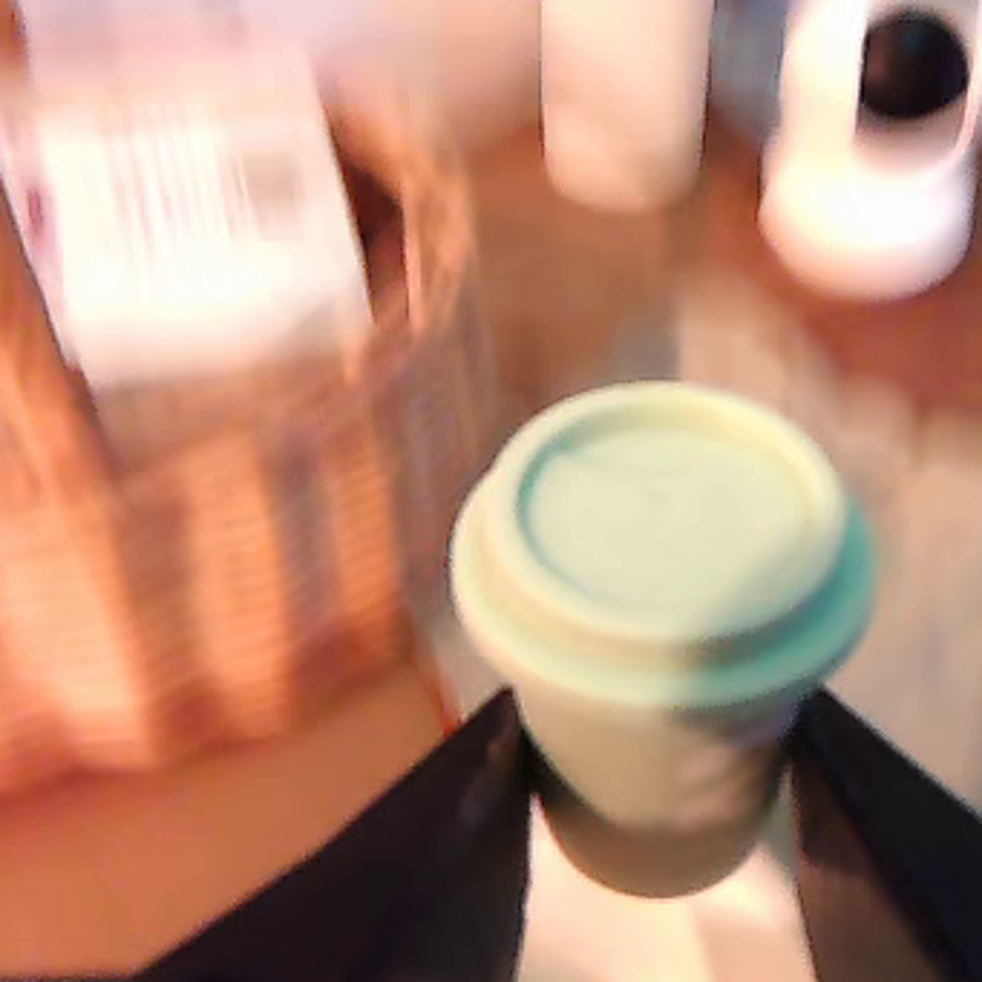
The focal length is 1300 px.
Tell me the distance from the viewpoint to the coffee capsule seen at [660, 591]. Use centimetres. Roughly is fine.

Approx. 10 cm

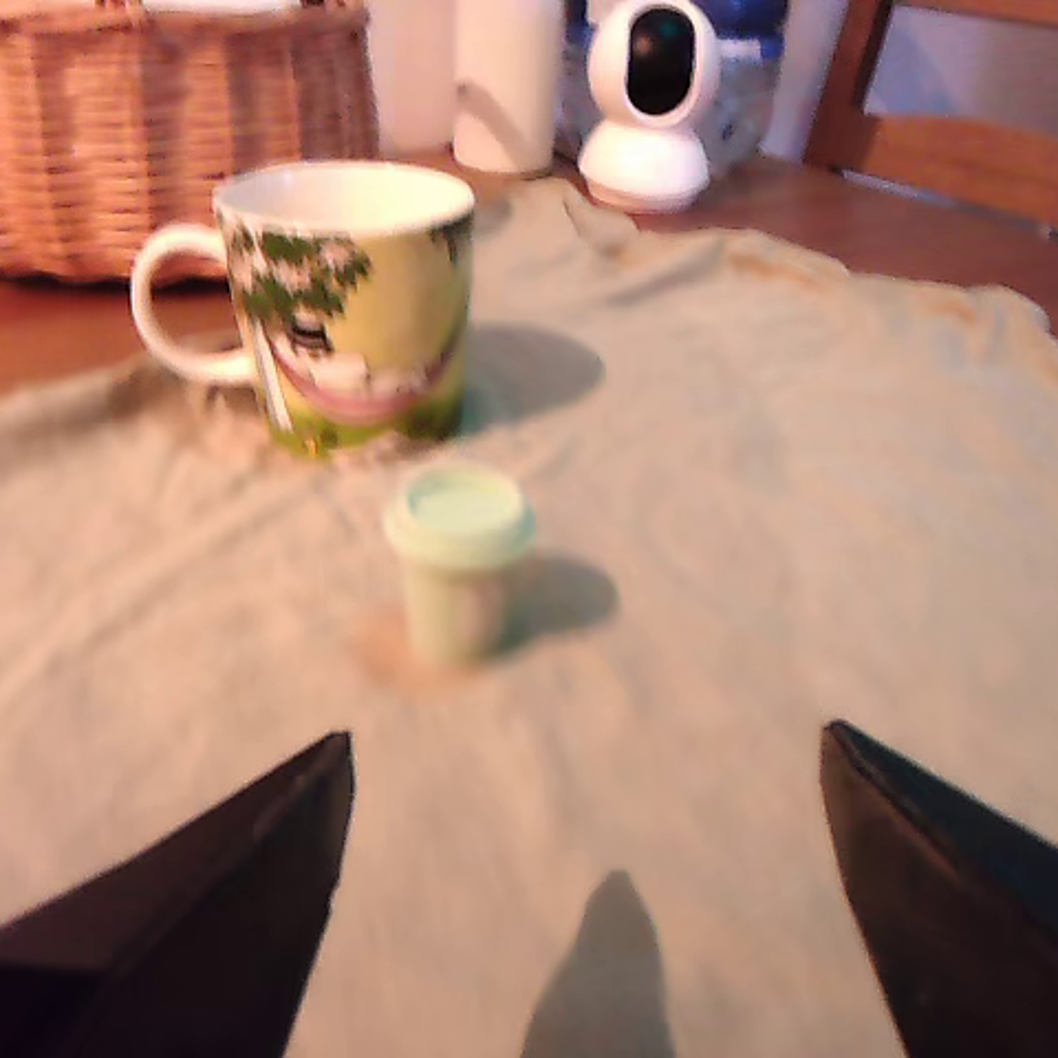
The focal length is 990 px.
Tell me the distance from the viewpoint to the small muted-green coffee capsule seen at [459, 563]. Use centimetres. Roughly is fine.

Approx. 22 cm

